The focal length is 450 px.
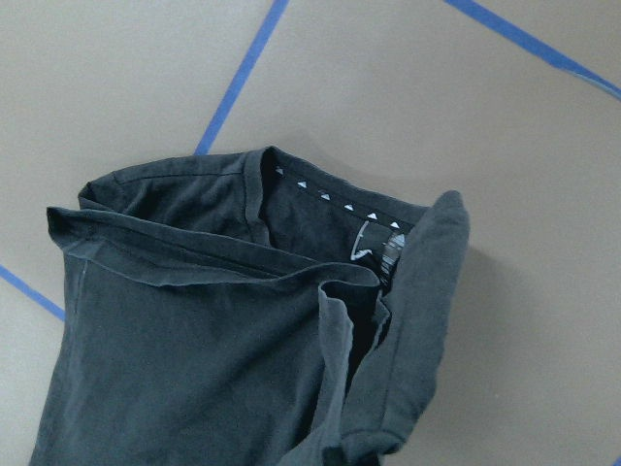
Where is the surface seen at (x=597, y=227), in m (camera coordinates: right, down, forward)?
(0.199, -0.003, 0.312)

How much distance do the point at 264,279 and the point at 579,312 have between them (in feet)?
0.759

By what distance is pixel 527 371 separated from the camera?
33.4cm

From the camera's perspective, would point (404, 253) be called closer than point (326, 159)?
Yes

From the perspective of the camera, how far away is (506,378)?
1.109 ft

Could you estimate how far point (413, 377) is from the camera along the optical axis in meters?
0.191

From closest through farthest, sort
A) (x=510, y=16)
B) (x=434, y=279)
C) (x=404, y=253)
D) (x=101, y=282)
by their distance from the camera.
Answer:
(x=434, y=279), (x=404, y=253), (x=510, y=16), (x=101, y=282)

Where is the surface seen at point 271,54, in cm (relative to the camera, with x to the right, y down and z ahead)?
(-3.1, -13.4, 34.1)

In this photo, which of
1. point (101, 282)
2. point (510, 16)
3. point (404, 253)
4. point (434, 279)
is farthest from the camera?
point (101, 282)

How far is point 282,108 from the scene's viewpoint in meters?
0.345

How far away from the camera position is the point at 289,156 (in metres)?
0.341

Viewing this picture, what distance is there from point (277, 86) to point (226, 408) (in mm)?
258

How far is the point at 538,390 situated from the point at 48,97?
46.0 cm

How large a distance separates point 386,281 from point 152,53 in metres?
0.257

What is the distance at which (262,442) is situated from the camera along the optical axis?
0.354 m

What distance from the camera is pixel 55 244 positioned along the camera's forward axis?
14.62 inches

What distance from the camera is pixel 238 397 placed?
359mm

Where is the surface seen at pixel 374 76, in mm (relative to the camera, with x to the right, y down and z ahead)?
(46, -114, 329)

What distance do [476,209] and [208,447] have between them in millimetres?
284

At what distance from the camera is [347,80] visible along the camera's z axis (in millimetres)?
333

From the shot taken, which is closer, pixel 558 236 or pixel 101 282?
pixel 558 236

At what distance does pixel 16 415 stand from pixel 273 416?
0.279 meters
